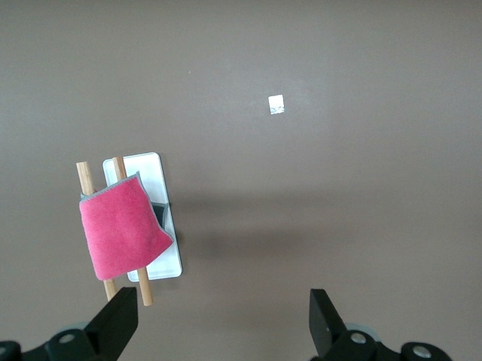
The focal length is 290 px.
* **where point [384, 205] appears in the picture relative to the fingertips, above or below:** above
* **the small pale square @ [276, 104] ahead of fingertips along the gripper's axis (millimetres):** 363
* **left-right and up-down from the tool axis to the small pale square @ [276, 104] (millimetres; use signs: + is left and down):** (-68, -169)
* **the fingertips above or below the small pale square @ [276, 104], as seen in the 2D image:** below
